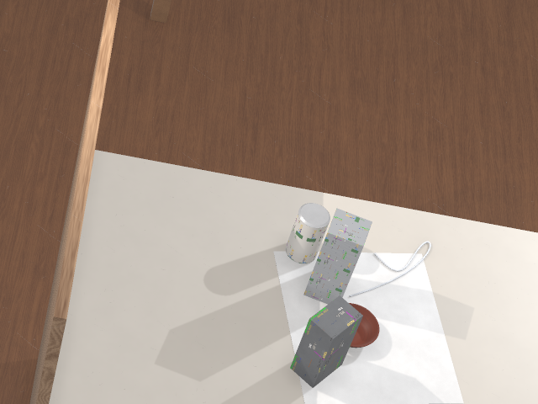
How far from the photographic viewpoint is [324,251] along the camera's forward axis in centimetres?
310.1

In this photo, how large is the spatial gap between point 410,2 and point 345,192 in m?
0.916

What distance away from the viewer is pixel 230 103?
465.1cm

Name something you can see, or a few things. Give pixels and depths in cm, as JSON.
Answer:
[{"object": "box", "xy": [326, 341], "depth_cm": 295.8}]

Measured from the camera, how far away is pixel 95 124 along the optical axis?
268.2 cm

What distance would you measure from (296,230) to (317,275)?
0.360ft

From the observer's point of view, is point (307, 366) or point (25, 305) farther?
point (25, 305)

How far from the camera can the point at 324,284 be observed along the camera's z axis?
3166mm

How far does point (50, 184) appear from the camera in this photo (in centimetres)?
429.0

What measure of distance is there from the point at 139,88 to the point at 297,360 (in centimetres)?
173.6

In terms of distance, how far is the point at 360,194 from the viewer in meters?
4.526

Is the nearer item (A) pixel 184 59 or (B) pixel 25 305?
(B) pixel 25 305

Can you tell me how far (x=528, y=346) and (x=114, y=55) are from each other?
1877 mm

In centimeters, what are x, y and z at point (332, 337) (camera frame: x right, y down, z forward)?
(11.7, 25.1, 294.2)

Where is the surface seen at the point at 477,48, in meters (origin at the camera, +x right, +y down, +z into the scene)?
(0.664, -0.488, 5.069)

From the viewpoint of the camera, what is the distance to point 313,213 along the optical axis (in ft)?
10.471

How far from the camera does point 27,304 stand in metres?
4.010

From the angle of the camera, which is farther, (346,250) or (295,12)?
(295,12)
